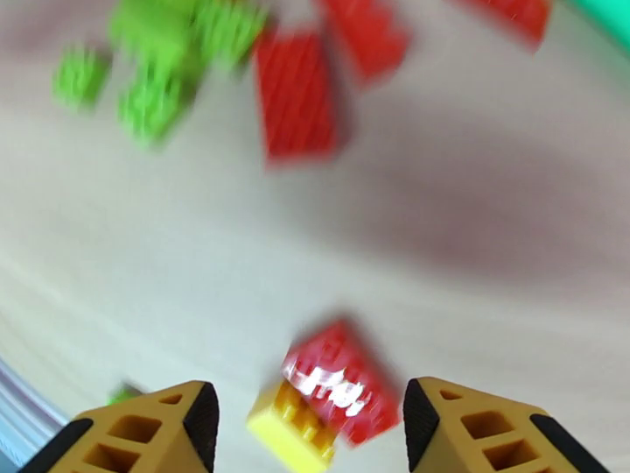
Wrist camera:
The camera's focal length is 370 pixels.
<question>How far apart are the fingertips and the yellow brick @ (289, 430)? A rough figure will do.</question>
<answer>roughly 9 centimeters</answer>
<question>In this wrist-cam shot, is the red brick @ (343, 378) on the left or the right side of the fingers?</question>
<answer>right</answer>
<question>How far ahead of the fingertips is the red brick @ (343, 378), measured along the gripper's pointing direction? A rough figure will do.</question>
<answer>roughly 5 centimeters</answer>
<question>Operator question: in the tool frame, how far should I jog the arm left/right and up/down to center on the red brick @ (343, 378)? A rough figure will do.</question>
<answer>right by 2 centimeters, down by 6 centimeters</answer>
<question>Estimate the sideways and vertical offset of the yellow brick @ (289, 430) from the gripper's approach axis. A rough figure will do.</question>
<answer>left by 1 centimeter / down by 8 centimeters</answer>
